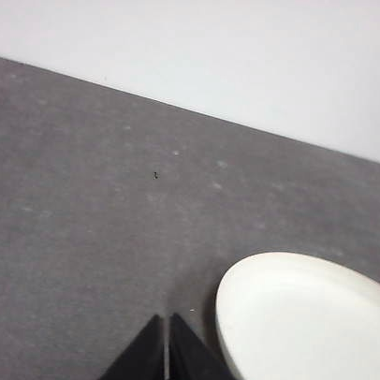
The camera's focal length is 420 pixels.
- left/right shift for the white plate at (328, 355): Right 11.8 cm.
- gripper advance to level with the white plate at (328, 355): 15.6 cm.
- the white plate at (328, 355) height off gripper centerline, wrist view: Down 12.8 cm.
